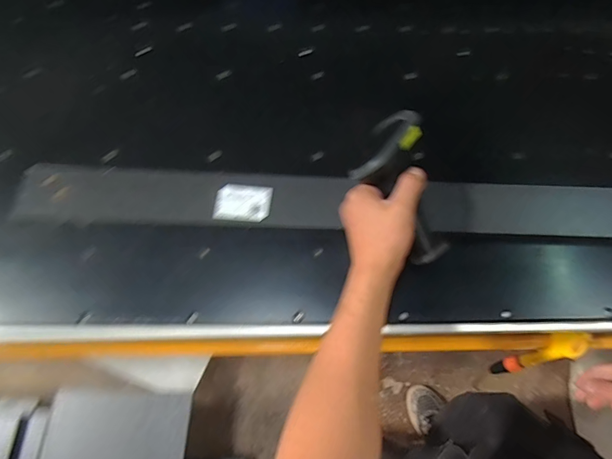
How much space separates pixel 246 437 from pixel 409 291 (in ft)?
3.58

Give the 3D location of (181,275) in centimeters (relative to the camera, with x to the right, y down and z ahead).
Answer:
(-15.1, 5.6, 49.7)

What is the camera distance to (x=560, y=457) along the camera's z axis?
47.6 centimetres

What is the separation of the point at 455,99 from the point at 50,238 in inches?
23.22

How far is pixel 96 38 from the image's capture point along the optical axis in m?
0.66

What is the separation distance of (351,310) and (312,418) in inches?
4.03

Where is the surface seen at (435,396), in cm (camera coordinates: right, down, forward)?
(43.0, 54.9, 124.4)

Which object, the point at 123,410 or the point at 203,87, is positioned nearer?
the point at 203,87

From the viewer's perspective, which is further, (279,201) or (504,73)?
(504,73)

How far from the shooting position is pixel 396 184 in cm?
41.8

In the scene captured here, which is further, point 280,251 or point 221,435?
point 221,435

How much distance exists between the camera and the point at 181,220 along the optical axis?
0.50 meters

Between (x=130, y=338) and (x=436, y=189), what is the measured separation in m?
0.41

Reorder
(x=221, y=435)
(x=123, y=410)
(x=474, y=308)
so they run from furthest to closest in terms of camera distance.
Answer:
(x=221, y=435) → (x=123, y=410) → (x=474, y=308)

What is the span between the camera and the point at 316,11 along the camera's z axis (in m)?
0.65

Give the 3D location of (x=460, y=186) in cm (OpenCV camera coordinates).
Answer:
(20.5, -5.7, 49.5)

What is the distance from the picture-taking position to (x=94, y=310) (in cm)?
49.0

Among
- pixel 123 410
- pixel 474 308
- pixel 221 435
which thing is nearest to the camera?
pixel 474 308

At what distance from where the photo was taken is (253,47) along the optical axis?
0.62 m

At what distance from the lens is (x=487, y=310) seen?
17.85 inches

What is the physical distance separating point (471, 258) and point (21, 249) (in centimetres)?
56.2

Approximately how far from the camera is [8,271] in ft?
1.69

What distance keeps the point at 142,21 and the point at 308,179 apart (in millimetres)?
415
